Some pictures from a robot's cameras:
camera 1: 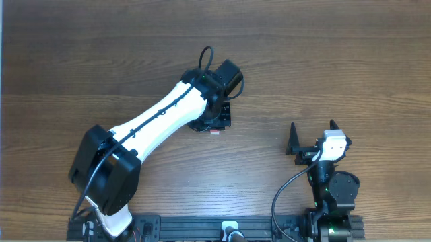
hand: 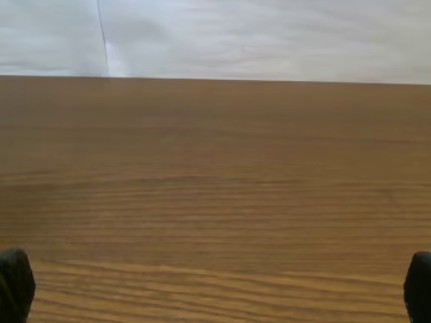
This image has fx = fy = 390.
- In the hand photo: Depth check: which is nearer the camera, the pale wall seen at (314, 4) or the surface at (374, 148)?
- The surface at (374, 148).
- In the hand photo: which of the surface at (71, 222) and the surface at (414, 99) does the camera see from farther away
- The surface at (414, 99).
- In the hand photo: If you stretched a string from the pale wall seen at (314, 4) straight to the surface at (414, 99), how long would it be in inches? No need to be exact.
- 8 inches.
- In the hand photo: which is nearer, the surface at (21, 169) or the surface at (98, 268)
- The surface at (98, 268).
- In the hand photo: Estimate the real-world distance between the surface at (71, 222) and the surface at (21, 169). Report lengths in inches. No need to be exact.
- 5 inches.
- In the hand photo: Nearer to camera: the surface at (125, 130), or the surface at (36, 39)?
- The surface at (125, 130).
